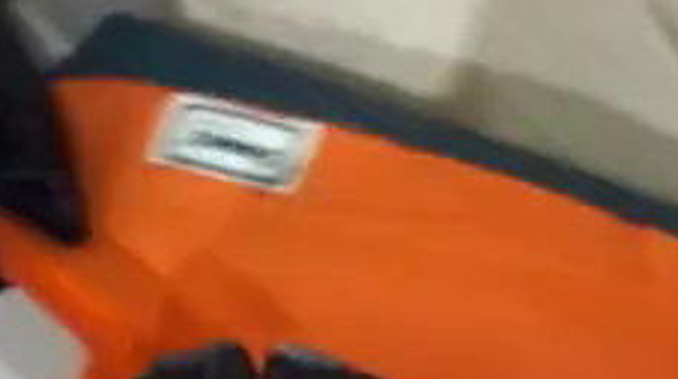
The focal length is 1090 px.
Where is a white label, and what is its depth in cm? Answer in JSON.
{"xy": [231, 144], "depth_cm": 26.7}
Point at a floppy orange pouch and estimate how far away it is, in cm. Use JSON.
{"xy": [318, 222], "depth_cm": 25.6}
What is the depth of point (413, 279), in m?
0.246
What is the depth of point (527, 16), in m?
0.283
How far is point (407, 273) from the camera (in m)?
0.247
